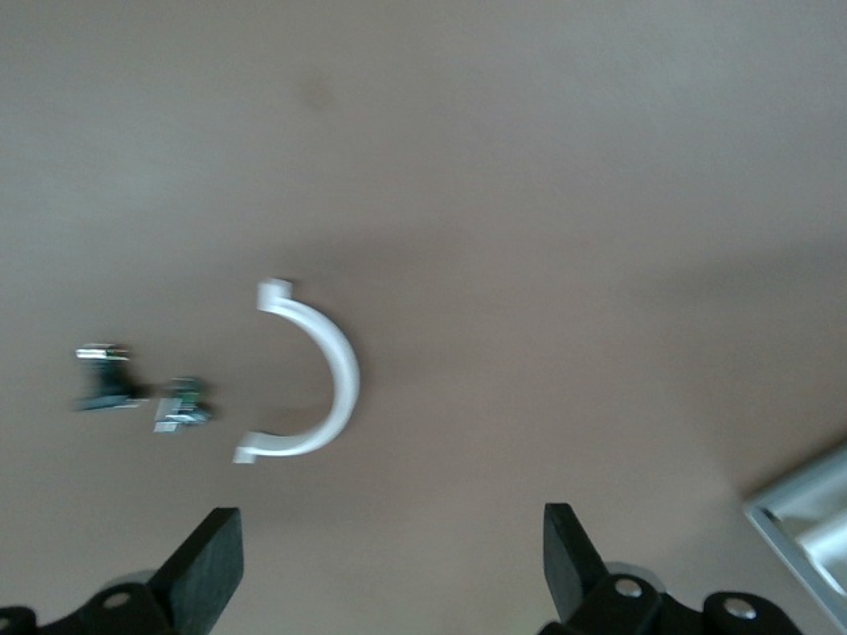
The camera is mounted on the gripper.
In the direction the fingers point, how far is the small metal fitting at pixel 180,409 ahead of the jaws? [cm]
33.9 cm.

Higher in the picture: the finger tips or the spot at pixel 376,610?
The finger tips.

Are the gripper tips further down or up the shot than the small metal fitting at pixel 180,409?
Down.

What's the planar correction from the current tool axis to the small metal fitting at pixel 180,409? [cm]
Left 23.6 cm, down 5.3 cm.

